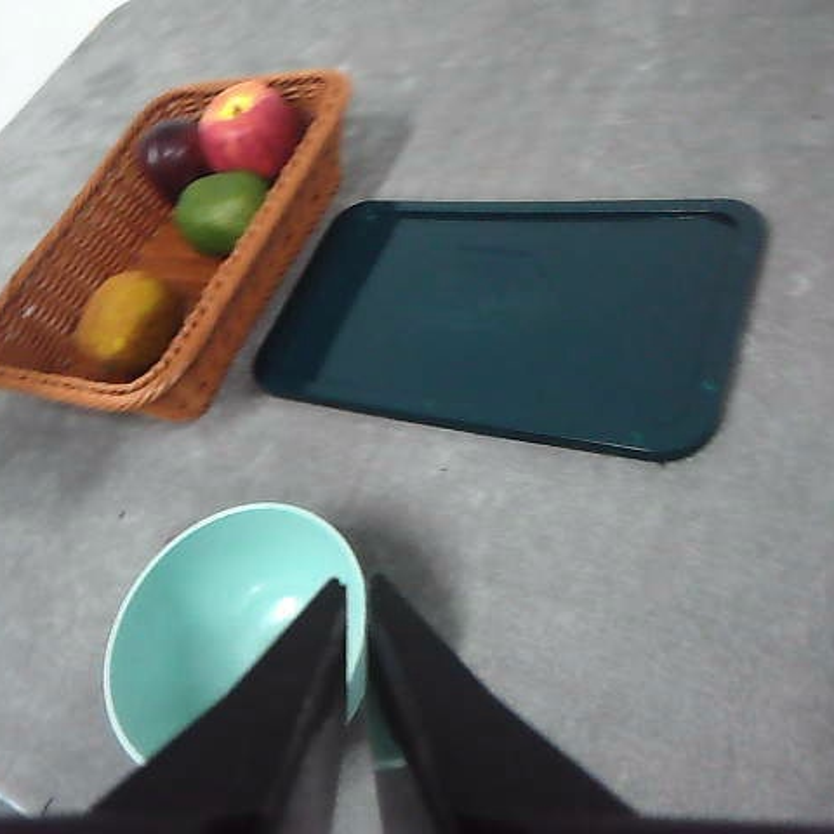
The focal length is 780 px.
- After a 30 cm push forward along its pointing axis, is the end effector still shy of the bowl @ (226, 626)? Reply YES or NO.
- NO
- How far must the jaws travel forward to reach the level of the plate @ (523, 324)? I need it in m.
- 0.312 m
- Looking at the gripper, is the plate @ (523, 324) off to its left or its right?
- right
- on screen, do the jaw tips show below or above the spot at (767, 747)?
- above
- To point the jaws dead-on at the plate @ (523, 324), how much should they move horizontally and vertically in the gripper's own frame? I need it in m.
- 0.093 m right; 0.036 m down
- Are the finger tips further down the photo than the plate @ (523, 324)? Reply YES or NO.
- YES
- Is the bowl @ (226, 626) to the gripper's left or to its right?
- left
